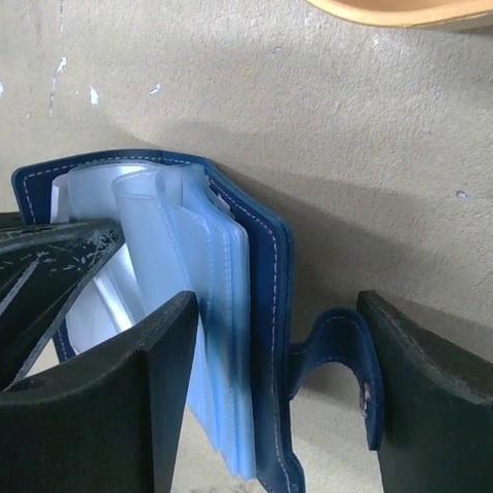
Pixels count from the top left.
In this wrist-cam shot, is the card holder seen at [338, 343] on the left or the right side of the fingers? Tell me briefly.

Looks like right.

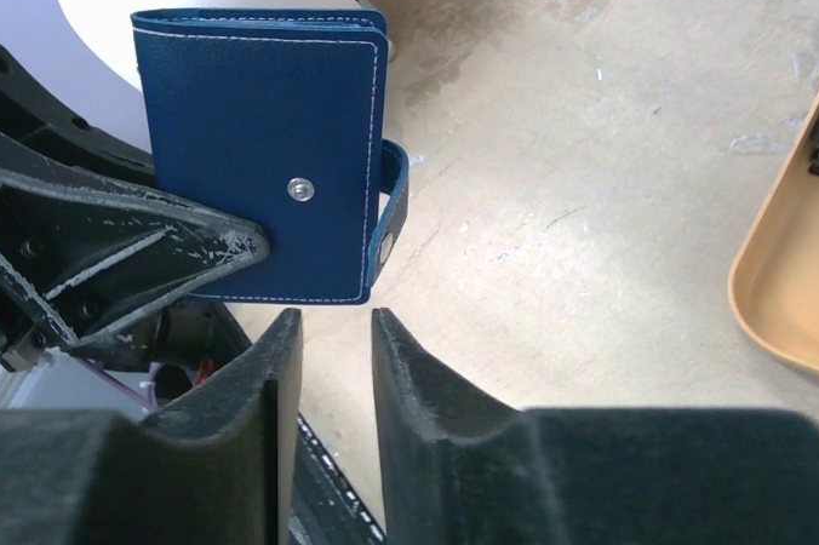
In this wrist-cam shot, is the tan oval tray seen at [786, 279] on the left or the right side of the fingers? Tell me briefly.

Looks like right.

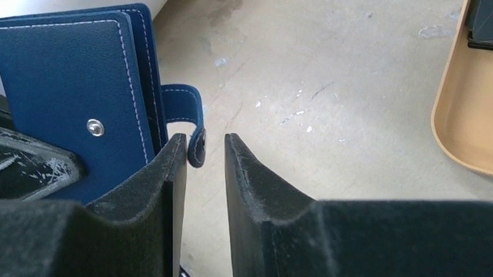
In this wrist-cam shot, is the card holder seen at [91, 102] on the left or the right side of the fingers? Tell me briefly.

Looks like left.

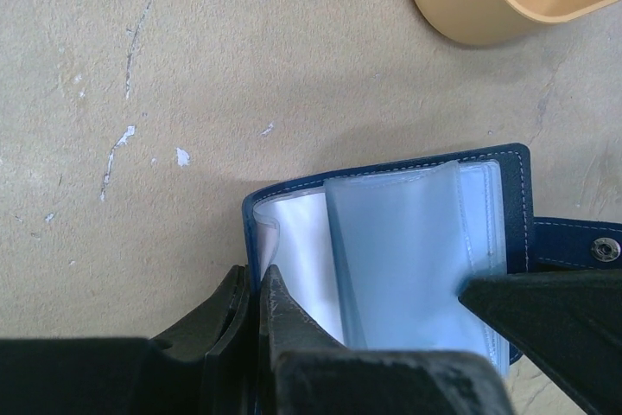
In this wrist-cam shot, is the shiny metal snap on the left or the right side of the fingers? Tell me briefly.

Looks like right.

